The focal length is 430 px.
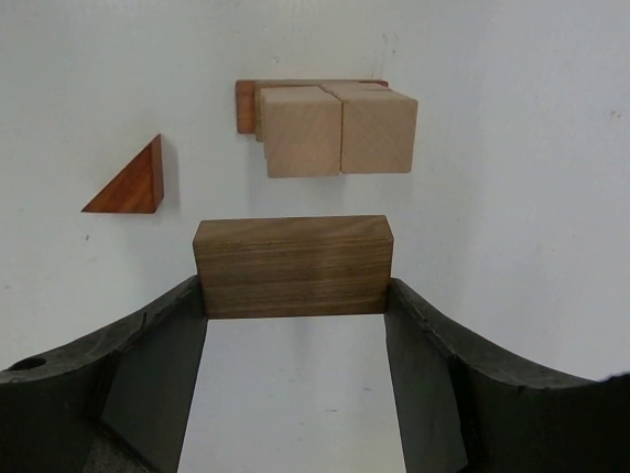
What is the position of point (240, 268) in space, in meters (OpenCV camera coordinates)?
(-0.022, 0.010, 0.131)

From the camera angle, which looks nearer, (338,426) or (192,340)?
(192,340)

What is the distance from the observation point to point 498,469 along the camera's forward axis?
6.3 centimetres

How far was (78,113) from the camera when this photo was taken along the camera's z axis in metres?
0.25

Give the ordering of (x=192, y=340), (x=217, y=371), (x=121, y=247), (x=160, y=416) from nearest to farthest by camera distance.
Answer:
1. (x=160, y=416)
2. (x=192, y=340)
3. (x=121, y=247)
4. (x=217, y=371)

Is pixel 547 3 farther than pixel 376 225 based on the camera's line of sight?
Yes

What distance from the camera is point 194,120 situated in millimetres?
263

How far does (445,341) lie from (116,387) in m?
0.07

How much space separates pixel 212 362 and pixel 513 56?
30.3cm

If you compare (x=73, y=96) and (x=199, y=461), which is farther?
(x=199, y=461)

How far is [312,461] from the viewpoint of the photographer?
0.40 meters

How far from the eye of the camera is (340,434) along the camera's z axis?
0.39 m

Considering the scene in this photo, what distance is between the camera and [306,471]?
1.334 feet

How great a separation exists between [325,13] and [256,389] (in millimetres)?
283

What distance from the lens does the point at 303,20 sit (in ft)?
0.81

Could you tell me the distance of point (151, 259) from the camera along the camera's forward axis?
0.976ft

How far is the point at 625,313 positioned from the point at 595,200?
0.12 meters

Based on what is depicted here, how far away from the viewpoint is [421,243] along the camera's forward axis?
1.043 feet

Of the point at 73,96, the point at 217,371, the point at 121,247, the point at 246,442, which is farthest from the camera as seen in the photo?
the point at 246,442

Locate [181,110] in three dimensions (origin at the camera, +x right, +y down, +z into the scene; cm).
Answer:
(-8.1, -7.6, 25.9)

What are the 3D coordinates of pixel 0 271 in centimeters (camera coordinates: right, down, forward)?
(-21.3, 2.4, 28.8)

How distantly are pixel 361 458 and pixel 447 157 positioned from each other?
0.29 metres

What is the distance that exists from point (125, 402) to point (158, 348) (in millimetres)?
18
